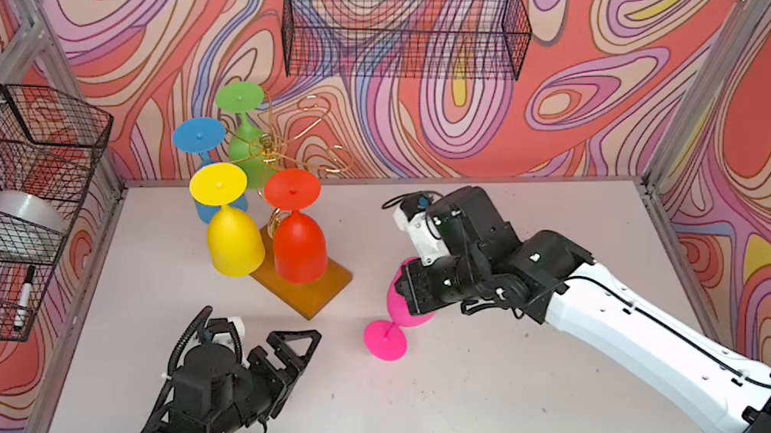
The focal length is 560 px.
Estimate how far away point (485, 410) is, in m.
0.912
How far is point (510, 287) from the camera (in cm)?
54.3
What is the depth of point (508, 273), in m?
0.555
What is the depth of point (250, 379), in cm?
71.1
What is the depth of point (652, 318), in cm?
49.6
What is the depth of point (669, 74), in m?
1.097
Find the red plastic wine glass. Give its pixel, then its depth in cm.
(302, 253), 84.0 cm
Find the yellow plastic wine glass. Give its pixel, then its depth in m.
(237, 248), 0.840 m
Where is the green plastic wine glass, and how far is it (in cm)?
(247, 147), 84.1 cm
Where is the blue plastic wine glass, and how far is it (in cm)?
(202, 136), 82.4 cm
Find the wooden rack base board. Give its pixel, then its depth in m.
(310, 299), 1.026 m
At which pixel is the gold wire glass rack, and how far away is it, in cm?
(283, 130), 118.3 cm
